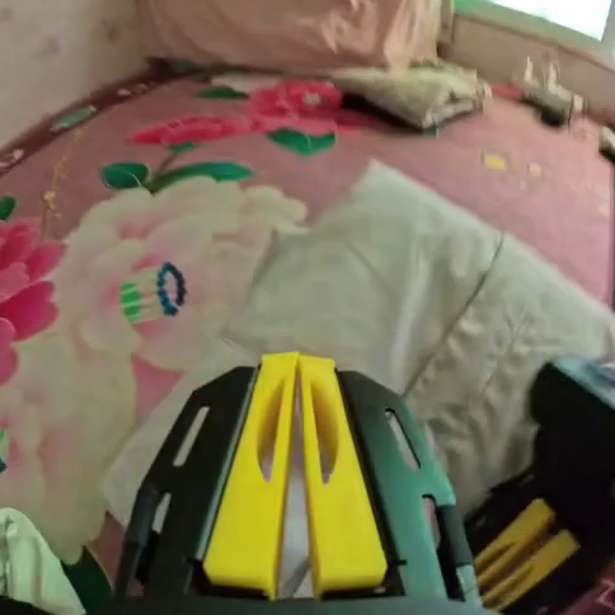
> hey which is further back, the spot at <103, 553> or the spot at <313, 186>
the spot at <313, 186>
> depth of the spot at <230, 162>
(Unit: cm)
77.5 centimeters
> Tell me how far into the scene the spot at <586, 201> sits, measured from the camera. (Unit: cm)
68.3 centimeters
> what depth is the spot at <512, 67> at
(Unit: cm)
122.2 centimeters
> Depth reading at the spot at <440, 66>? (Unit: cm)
96.1 centimeters
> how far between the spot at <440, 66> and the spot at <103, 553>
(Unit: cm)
137.7 centimeters
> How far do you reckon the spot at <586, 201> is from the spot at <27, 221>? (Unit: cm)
132.8 centimeters
